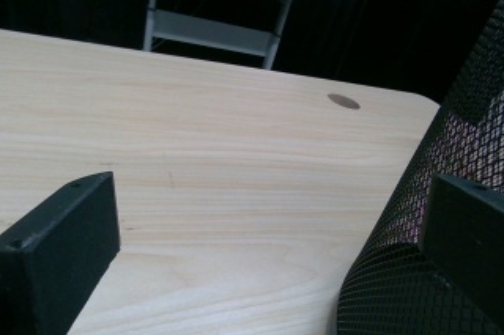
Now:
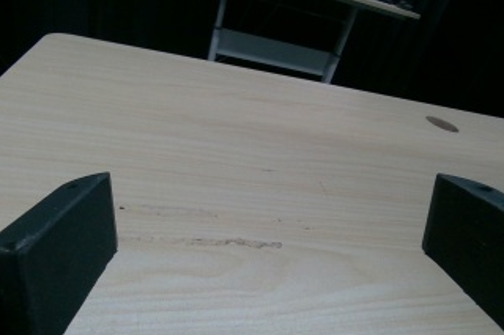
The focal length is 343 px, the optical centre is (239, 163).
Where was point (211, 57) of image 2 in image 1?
[147, 40]
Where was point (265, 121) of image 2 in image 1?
[130, 107]
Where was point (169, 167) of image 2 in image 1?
out of view
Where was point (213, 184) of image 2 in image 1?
[25, 185]
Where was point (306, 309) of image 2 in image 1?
[86, 330]
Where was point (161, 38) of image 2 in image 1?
[92, 21]
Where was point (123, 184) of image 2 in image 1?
out of view
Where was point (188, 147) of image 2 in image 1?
[11, 142]
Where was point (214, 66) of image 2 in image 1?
[92, 48]
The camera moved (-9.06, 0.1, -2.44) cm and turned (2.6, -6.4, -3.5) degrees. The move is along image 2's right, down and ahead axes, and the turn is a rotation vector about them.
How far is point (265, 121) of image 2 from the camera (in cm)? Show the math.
In image 1: (130, 107)
Lens distortion: small
Without the rotation = (130, 107) rotated by (-2.6, 6.4, 3.5) degrees = (174, 119)
Disparity in x = 174 - 265 = -91 px
Pixels from centre = 174 - 239 = -65 px
Depth = (focal length * move right - pixels from centre * move ahead) / disparity = (343 * (-9.06) - (-65) * (-2.44)) / (-91) = (-3107.58 - 158.6) / (-91) = -3266.18 / (-91) = 35.9 cm
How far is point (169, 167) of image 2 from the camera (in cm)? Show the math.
In image 1: out of view, so can't triangulate
Estimated depth ≈ 25.2 cm
